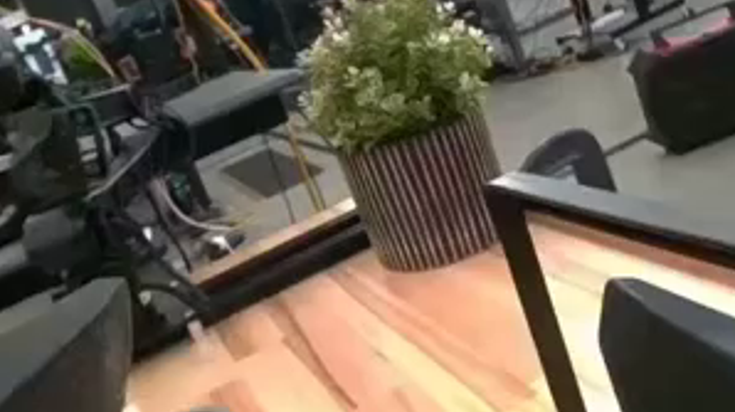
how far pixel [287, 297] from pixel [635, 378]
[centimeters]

65.6 centimeters

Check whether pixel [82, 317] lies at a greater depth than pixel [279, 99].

no

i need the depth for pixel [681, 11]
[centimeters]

457.5 centimeters

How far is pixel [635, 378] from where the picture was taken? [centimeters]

10.2 centimeters

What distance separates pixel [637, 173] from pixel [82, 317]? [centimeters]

314.7 centimeters

